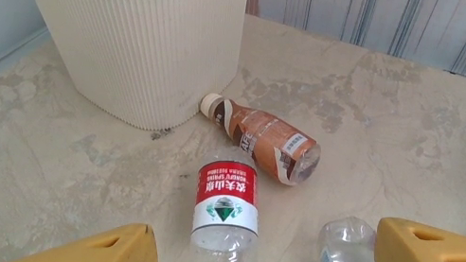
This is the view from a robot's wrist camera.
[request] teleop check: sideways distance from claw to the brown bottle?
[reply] 18 millimetres to the right
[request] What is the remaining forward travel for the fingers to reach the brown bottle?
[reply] about 263 millimetres
